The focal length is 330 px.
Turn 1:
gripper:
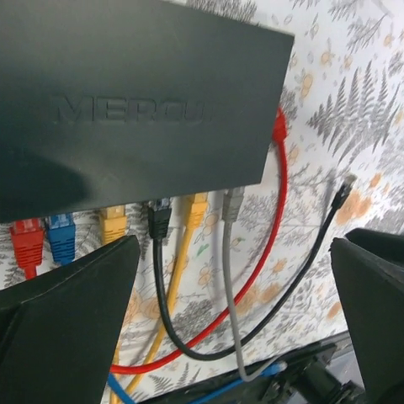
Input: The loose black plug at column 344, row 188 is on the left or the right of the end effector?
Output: Right.
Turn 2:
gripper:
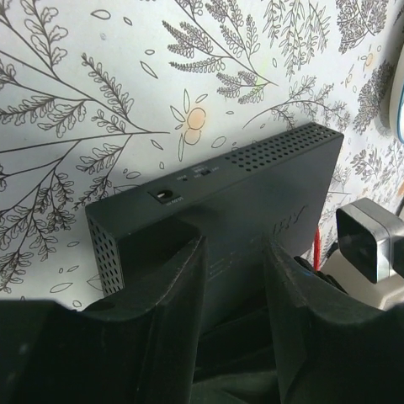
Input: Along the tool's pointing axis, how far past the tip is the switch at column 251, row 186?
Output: Approx. 26 millimeters.
